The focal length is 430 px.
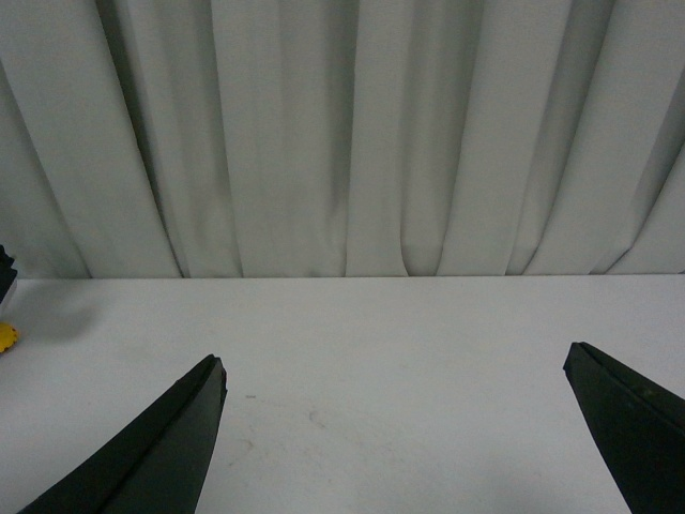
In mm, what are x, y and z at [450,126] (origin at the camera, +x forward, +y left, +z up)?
(490, -123, 156)

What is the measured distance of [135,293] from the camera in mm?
586

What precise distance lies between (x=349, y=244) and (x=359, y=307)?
3.32 inches

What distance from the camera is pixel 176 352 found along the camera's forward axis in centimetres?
48.5

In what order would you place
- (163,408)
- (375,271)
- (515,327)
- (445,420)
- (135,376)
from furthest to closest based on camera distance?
(375,271) → (515,327) → (135,376) → (445,420) → (163,408)

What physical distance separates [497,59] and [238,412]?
0.434 m

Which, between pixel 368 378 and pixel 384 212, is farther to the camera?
pixel 384 212

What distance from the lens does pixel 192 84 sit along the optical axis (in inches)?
18.11

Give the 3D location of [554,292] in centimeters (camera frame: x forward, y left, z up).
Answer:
(57.4, -28.7, -4.2)

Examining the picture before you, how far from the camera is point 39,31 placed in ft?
1.370

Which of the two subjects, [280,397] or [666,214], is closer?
[280,397]

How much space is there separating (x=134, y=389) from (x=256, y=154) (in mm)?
284

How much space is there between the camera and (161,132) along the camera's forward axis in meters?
0.475

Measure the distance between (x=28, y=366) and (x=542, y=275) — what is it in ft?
2.161

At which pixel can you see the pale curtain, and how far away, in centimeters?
[343,139], 49.5 centimeters

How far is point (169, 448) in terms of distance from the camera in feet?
0.246

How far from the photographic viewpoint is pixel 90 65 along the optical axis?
0.435 metres

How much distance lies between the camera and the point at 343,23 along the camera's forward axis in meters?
0.430
